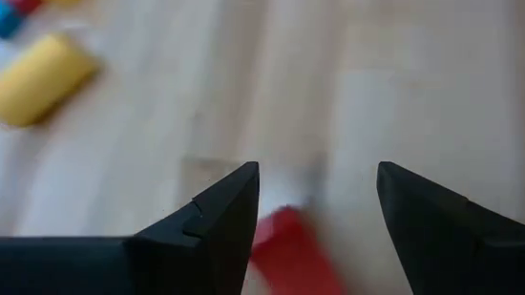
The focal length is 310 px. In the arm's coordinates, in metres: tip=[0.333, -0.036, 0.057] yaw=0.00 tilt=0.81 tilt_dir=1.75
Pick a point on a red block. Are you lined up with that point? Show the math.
Red block: pixel (289, 260)
Where the gripper would land if it went straight down: (327, 205)
Offset right in the picture ~ -0.018 m
Offset up in the picture ~ -0.025 m
Picture right, in the arm's axes = (cos(yaw), sin(yaw)) = (cos(0.00), sin(0.00)) = (1.000, 0.000)
Picture up, in the arm's axes = (-sin(yaw), cos(yaw)) = (0.000, 1.000)
Move = offset right * picture right + offset up * picture up = -0.018 * (1.000, 0.000) + (-0.025) * (0.000, 1.000) = (-0.018, -0.025) m
New position = tip + move = (0.333, -0.036) + (-0.018, -0.025) = (0.315, -0.061) m
Distance to move = sqrt((-0.018)**2 + (-0.025)**2) = 0.031 m
Lined up (within 0.02 m)? 0.031 >= 0.02, so no
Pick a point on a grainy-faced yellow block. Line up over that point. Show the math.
Grainy-faced yellow block: pixel (52, 69)
Where the gripper would land if it went straight down: (327, 205)
Offset right in the picture ~ -0.155 m
Offset up in the picture ~ 0.077 m
Picture right, in the arm's axes = (cos(yaw), sin(yaw)) = (cos(0.00), sin(0.00)) = (1.000, 0.000)
Picture up, in the arm's axes = (-sin(yaw), cos(yaw)) = (0.000, 1.000)
Move = offset right * picture right + offset up * picture up = -0.155 * (1.000, 0.000) + 0.077 * (0.000, 1.000) = (-0.155, 0.077) m
New position = tip + move = (0.333, -0.036) + (-0.155, 0.077) = (0.178, 0.041) m
Distance to move = sqrt((-0.155)**2 + 0.077**2) = 0.173 m
Lined up to begin with (within 0.02 m)? 0.173 >= 0.02, so no
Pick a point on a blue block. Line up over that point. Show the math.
Blue block: pixel (1, 17)
Where the gripper would land if it went straight down: (327, 205)
Offset right in the picture ~ -0.221 m
Offset up in the picture ~ 0.133 m
Picture right, in the arm's axes = (cos(yaw), sin(yaw)) = (cos(0.00), sin(0.00)) = (1.000, 0.000)
Picture up, in the arm's axes = (-sin(yaw), cos(yaw)) = (0.000, 1.000)
Move = offset right * picture right + offset up * picture up = -0.221 * (1.000, 0.000) + 0.133 * (0.000, 1.000) = (-0.221, 0.133) m
New position = tip + move = (0.333, -0.036) + (-0.221, 0.133) = (0.112, 0.097) m
Distance to move = sqrt((-0.221)**2 + 0.133**2) = 0.258 m
Lined up to begin with (within 0.02 m)? 0.258 >= 0.02, so no
